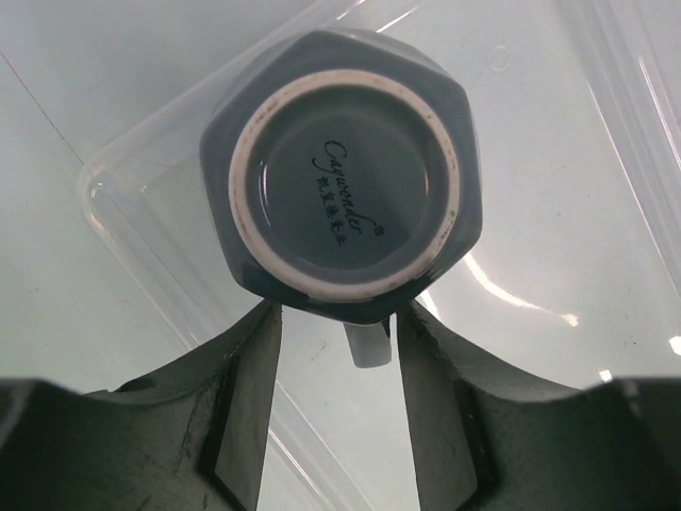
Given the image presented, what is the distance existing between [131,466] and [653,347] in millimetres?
269

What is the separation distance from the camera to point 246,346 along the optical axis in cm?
10.0

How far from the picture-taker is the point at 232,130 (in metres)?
0.085

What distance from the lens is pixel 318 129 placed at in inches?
3.46

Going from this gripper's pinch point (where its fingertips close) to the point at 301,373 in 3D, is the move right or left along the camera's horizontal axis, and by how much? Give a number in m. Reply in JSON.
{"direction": "left", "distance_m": 0.021}

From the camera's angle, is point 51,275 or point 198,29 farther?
point 51,275

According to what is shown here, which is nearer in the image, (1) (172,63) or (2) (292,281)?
(2) (292,281)

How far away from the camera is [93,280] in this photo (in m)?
0.201

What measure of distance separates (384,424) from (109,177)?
190 mm

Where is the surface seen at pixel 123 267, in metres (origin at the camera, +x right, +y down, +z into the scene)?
(-0.107, 0.004, 0.201)

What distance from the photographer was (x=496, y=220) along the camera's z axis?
0.206m

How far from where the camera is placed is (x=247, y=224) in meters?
0.088

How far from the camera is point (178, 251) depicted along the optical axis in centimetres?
20.0

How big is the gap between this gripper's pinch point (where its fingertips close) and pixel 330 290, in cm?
6.0

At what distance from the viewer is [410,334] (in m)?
0.123

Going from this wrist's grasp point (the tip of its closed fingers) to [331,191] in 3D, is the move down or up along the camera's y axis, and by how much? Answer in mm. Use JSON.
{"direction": "up", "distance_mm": 33}

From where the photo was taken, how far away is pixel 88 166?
187 mm

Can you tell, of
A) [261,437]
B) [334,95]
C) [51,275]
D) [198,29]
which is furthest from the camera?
[51,275]

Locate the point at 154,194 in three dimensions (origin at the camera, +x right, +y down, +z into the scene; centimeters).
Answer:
(-8.8, -3.0, 19.2)

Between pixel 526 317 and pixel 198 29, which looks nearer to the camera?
pixel 198 29

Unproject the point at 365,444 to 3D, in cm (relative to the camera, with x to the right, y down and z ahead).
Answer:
(1.2, 10.6, 23.6)

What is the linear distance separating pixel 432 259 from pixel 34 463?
73mm

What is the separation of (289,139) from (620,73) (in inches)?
7.24

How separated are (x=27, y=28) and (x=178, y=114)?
6.7 cm

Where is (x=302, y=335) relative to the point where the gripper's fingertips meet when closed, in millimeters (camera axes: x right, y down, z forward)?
(-20, 22, 66)

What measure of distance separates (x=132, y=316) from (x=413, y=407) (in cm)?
15.4

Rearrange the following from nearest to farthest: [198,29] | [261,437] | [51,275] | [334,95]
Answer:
1. [334,95]
2. [261,437]
3. [198,29]
4. [51,275]
